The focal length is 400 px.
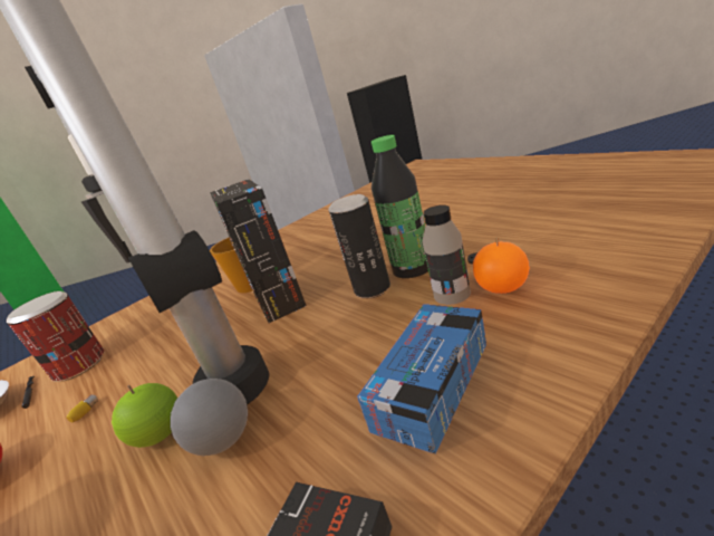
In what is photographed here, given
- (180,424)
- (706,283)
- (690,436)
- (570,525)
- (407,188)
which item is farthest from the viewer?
(706,283)

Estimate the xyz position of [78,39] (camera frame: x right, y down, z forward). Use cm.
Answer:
(-24.3, -19.9, 35.2)

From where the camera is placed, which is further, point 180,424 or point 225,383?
point 225,383

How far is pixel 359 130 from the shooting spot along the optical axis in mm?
2245

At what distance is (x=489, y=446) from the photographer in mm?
309

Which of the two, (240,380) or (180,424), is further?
(240,380)

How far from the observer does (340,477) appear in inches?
12.54

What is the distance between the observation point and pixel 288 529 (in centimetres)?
26.1

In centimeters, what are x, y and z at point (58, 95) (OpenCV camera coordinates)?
(-25.2, -14.5, 34.1)

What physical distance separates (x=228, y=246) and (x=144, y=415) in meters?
0.365

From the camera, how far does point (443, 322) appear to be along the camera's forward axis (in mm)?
388

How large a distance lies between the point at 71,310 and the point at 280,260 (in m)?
0.307

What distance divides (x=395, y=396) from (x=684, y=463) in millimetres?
976

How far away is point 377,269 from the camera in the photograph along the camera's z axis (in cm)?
53.3

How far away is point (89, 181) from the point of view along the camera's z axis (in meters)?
0.628

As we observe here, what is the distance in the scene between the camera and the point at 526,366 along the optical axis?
36.9 centimetres

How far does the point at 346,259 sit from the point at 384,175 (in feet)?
0.389

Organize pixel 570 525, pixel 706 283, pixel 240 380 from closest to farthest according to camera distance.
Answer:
1. pixel 240 380
2. pixel 570 525
3. pixel 706 283

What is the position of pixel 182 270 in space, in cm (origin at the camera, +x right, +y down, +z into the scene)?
(-15.7, 0.3, 36.4)

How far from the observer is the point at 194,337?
39.6 cm

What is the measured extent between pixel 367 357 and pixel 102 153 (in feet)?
1.041

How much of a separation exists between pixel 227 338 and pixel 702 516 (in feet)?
3.312

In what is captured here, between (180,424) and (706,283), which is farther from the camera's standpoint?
(706,283)
